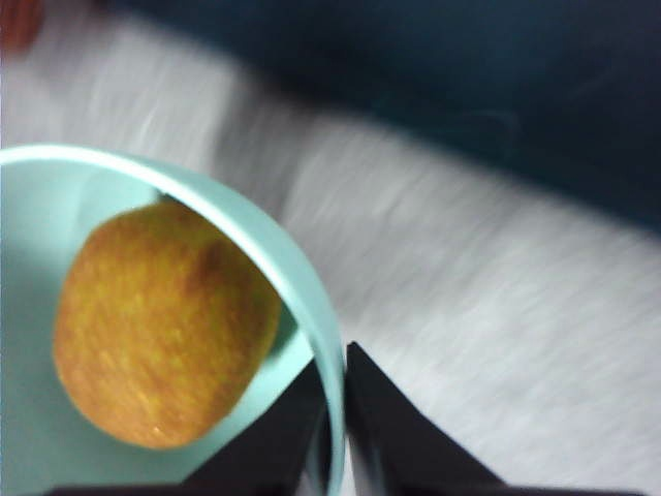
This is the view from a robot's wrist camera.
### For this image, determine the depth of the orange fruit at x=160, y=321.
Approximately 112 mm

### In terms of distance to the camera, which is greater: pixel x=7, y=90 or the bowl at x=311, y=300?
Pixel x=7, y=90

### Estimate, in the real 3D scene, the distance from the bowl at x=311, y=300 to the orange fruit at x=160, y=321.
Approximately 39 mm

### Can you see whether pixel x=206, y=422 or pixel x=316, y=48 is farther from the camera?
Pixel x=316, y=48

### Which is farther from the spot the photo was taken from, pixel x=24, y=133 or pixel x=495, y=94?
Pixel x=24, y=133

### Looking at this photo, what's the depth of pixel x=539, y=204?
Approximately 164 mm

### How far away does pixel x=565, y=385 sit from the point where this was shot?
Approximately 178 mm

